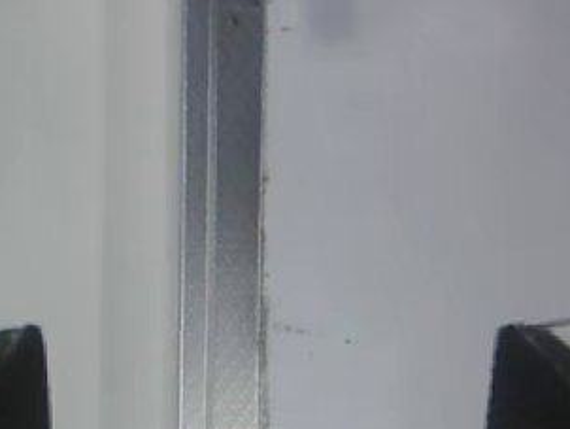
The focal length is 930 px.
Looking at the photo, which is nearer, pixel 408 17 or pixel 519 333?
pixel 519 333

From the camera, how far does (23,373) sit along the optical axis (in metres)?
0.106

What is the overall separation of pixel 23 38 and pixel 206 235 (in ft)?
0.178

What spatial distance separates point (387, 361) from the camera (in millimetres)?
201

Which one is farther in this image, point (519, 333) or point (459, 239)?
point (459, 239)

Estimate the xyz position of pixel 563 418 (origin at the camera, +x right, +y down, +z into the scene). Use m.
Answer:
(0.028, 0.020, 0.097)

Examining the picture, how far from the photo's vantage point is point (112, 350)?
0.197m

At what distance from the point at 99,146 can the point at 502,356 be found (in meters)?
0.103

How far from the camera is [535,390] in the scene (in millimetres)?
104

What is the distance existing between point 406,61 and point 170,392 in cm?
8.5

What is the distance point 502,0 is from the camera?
0.621 ft

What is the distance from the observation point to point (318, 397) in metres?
0.200

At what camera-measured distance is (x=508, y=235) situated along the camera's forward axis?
0.651ft

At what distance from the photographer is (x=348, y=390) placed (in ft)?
0.659

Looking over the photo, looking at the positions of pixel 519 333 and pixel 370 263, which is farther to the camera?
pixel 370 263

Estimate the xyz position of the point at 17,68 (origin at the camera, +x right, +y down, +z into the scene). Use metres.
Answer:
(-0.054, -0.029, 0.184)

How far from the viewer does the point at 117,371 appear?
198mm

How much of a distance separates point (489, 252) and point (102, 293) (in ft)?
0.268

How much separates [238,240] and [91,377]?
4.3 centimetres

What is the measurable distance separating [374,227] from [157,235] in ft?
0.149

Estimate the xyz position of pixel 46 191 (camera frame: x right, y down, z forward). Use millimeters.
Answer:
(-49, -5, 189)
